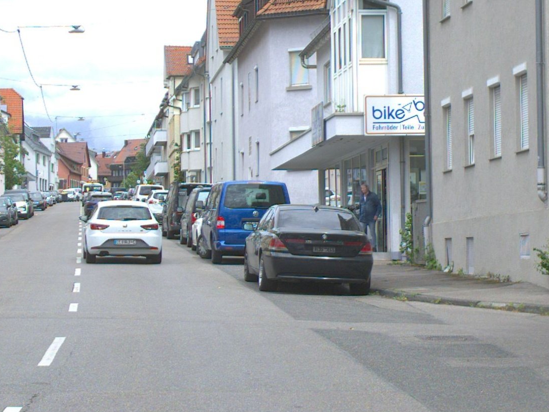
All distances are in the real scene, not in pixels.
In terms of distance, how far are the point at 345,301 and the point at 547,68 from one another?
486 centimetres

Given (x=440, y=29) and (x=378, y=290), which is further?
(x=440, y=29)

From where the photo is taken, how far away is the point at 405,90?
41.5 metres

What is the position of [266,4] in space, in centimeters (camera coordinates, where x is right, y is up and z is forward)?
(-33, 859, 7393)

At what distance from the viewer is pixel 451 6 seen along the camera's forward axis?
1371 inches

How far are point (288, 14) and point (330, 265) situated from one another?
36773 mm

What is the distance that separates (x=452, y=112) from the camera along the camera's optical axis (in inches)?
1370

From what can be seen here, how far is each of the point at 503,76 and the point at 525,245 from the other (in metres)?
3.28

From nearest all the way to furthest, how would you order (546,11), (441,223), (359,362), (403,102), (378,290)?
1. (359,362)
2. (546,11)
3. (378,290)
4. (441,223)
5. (403,102)

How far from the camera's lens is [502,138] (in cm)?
3048

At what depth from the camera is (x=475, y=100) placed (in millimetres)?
32645

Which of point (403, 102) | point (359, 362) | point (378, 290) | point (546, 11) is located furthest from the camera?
point (403, 102)

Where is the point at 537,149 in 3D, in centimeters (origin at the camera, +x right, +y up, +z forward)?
(430, 93, 2835)

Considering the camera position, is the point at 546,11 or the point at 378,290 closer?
the point at 546,11

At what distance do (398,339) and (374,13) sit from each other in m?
23.3

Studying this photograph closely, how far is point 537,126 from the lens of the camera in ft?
93.0

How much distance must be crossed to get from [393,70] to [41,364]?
87.8ft

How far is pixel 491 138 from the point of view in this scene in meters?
31.4

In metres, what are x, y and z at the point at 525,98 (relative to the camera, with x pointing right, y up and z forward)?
(4.18, 1.78, 28.83)

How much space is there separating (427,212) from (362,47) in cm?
597

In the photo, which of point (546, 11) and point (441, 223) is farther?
point (441, 223)

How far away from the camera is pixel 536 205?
28159mm

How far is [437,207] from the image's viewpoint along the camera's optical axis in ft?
123
